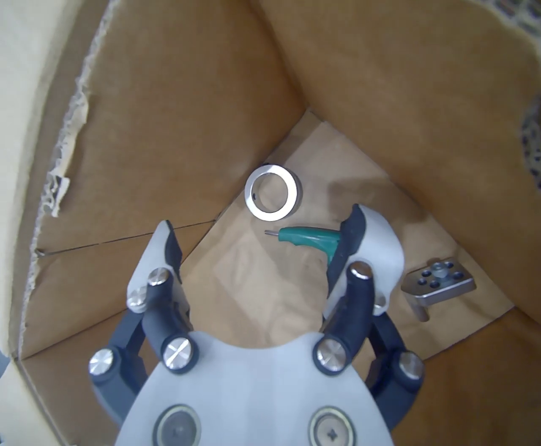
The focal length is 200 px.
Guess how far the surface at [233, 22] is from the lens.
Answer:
About 7.6cm
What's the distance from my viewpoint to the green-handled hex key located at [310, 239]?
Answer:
About 17.2cm
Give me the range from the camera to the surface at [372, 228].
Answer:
About 8.9cm
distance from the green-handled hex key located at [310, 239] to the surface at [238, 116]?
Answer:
About 11.0cm
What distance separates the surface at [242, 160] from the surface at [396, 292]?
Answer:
About 16.9cm
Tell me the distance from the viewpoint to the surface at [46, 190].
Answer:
About 7.6cm
